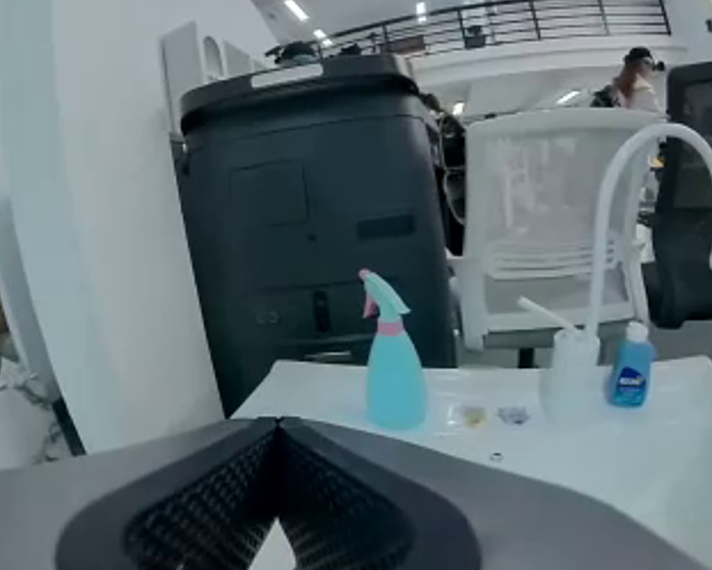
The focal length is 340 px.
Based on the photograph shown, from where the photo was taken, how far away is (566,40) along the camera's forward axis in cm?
430.7

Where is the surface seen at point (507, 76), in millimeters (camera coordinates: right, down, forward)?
(2470, -3134, 4734)

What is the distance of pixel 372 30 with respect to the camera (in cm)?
522.1

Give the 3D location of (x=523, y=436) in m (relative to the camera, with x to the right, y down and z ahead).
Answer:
(0.209, 0.186, 0.406)

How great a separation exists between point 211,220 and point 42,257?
0.335m

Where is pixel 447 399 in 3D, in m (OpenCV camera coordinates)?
(0.132, 0.161, 0.486)

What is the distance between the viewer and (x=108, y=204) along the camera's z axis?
43.4 cm

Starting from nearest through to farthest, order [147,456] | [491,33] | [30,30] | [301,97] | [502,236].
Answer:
1. [147,456]
2. [30,30]
3. [301,97]
4. [502,236]
5. [491,33]

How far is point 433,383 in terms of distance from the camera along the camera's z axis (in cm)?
52.3

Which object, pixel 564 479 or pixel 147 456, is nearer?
pixel 147 456

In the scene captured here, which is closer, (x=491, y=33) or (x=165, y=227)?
(x=165, y=227)

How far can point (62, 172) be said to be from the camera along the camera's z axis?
0.356m

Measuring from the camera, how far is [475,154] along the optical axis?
697 millimetres

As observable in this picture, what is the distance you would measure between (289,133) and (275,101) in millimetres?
68

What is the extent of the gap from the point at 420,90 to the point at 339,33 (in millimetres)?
6106

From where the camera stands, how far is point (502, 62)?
15.314 feet

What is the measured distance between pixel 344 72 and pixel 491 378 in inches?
21.74

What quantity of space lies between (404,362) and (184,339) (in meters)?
0.430

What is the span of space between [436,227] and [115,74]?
67.7 cm

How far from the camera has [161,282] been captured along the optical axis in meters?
0.555

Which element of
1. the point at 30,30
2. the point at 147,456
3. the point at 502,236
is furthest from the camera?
the point at 502,236

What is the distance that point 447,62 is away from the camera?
193.97 inches
